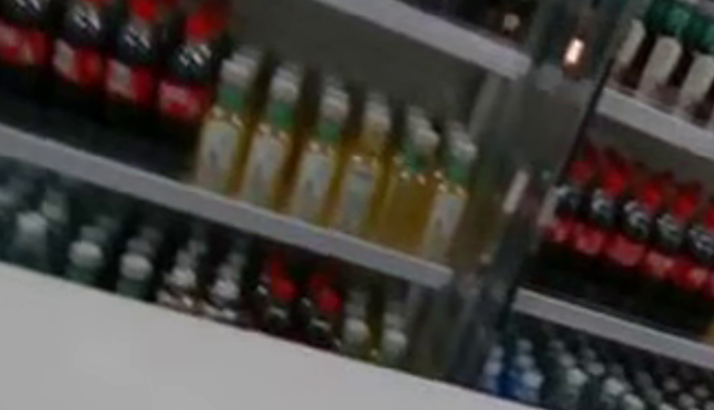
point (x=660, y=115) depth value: 114.1 centimetres
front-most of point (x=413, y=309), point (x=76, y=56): point (x=76, y=56)
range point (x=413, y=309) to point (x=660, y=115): 55.8 centimetres
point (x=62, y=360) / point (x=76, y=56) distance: 67.8 centimetres
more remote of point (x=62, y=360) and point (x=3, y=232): point (x=3, y=232)
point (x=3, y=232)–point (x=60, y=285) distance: 66.8 centimetres
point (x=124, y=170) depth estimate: 111.9 centimetres
